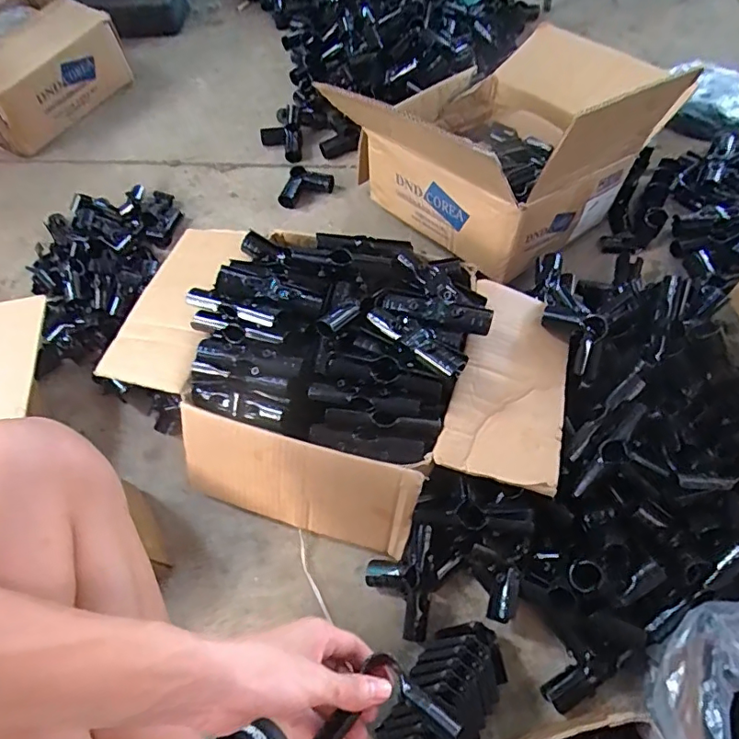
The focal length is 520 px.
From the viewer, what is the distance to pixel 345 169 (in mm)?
1022

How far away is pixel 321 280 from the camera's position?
0.68 meters

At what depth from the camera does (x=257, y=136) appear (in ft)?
3.27

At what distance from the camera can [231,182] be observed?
1036 mm

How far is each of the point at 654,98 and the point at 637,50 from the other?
68.0 centimetres

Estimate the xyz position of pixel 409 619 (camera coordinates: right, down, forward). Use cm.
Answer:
(4.5, 28.3, 59.5)

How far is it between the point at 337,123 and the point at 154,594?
92.7 centimetres

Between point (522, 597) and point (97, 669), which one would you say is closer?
point (97, 669)

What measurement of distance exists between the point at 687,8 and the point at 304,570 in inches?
60.33

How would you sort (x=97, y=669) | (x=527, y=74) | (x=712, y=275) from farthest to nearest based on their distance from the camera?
(x=527, y=74), (x=712, y=275), (x=97, y=669)

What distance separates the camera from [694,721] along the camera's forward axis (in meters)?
0.46

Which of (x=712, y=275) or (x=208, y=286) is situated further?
(x=712, y=275)

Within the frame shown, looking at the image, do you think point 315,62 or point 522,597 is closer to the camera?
point 522,597

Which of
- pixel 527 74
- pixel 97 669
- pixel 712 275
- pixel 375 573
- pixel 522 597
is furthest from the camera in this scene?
pixel 527 74

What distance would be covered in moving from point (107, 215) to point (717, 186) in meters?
1.07

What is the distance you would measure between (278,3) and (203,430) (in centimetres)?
108.4

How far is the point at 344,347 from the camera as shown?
0.62 m

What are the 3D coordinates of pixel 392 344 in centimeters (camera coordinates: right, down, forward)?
(2.6, -2.9, 60.4)

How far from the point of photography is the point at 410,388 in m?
0.59

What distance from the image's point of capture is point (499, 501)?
60.5 centimetres

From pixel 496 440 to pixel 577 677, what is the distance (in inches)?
10.38

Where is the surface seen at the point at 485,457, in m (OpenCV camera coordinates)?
(0.131, 0.099, 0.589)

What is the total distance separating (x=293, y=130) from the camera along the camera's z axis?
1.00 metres
